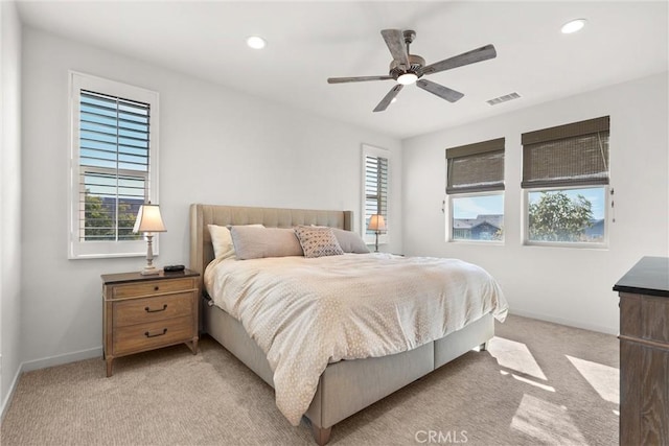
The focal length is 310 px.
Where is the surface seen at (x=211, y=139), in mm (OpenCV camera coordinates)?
(-1345, -916, 3379)

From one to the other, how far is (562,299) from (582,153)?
1.75m

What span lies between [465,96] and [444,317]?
107 inches

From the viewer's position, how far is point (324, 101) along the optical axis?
3.88 metres

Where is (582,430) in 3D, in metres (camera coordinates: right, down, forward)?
(1.40, 1.18, 1.74)

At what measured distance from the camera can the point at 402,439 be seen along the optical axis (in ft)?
5.49

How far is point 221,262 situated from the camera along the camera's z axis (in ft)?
9.64

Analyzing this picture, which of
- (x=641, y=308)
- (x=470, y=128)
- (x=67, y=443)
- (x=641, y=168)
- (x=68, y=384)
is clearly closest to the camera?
(x=641, y=308)

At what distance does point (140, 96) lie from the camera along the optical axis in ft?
9.57

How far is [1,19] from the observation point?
1.81 metres

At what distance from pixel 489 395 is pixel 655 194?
2835 mm

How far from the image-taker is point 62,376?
232cm

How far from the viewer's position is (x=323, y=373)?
158cm

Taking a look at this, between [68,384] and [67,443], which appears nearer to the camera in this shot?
[67,443]

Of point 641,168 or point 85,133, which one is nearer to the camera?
point 85,133

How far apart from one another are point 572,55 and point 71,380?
192 inches

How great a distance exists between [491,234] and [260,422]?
156 inches

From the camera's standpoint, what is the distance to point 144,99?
2.94 meters

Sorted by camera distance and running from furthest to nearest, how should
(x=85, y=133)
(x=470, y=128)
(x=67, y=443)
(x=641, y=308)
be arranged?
(x=470, y=128) > (x=85, y=133) > (x=67, y=443) > (x=641, y=308)

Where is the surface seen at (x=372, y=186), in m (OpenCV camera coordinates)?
(0.64, -0.61, 5.14)

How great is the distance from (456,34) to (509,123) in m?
2.20

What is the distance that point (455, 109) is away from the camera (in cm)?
408

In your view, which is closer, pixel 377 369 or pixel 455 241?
pixel 377 369
